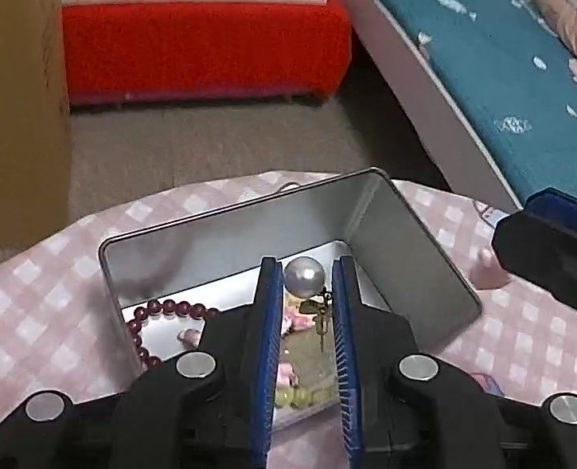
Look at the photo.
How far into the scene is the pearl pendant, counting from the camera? Along the camera's viewing axis, the pearl pendant is 13.6 cm out.
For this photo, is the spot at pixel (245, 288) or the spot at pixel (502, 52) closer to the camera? Of the spot at pixel (245, 288) and the spot at pixel (502, 52), the one in front from the camera's view is the spot at pixel (245, 288).
